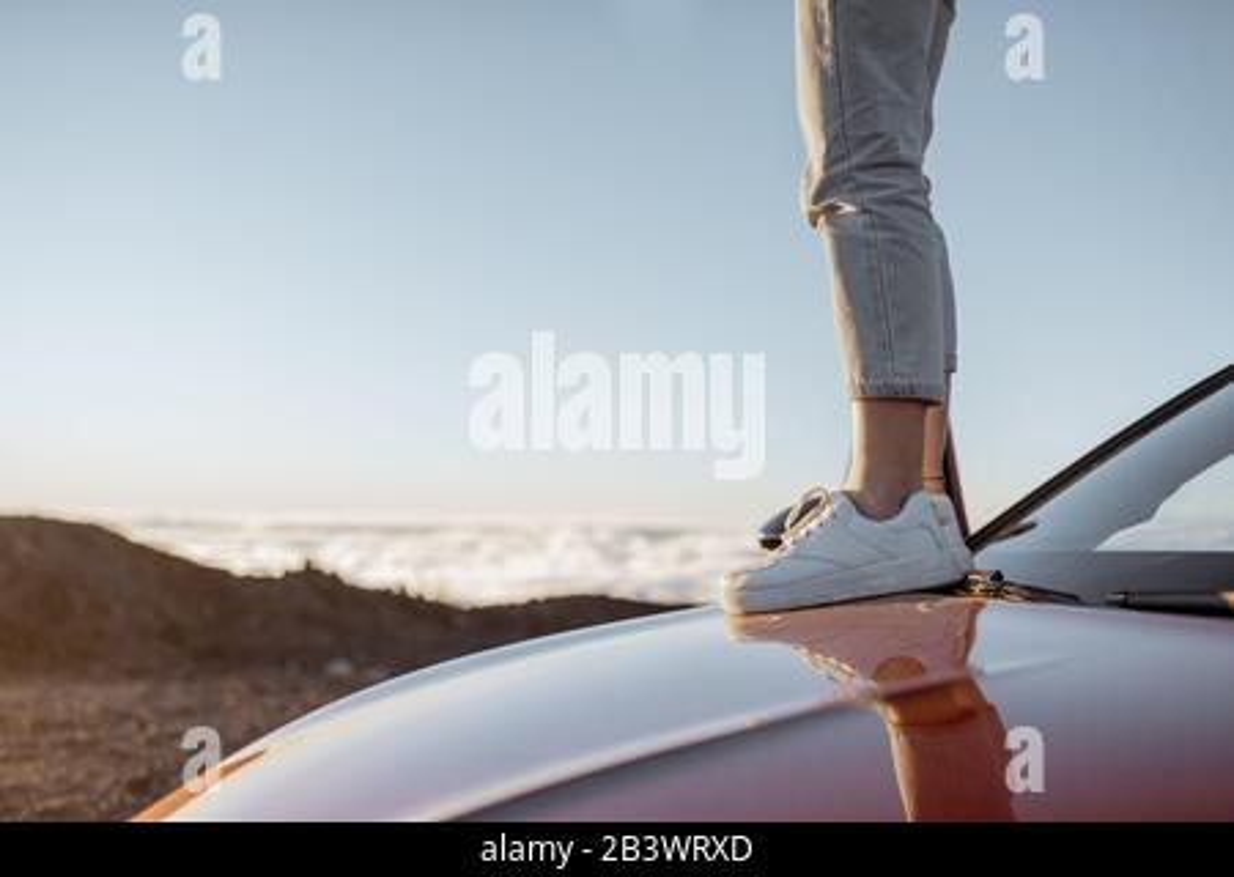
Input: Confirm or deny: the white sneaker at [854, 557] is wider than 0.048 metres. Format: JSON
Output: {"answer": true}
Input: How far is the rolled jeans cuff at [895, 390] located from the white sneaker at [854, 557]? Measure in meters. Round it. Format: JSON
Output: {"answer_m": 0.2}
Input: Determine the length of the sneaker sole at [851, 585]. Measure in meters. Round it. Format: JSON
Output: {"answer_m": 0.3}
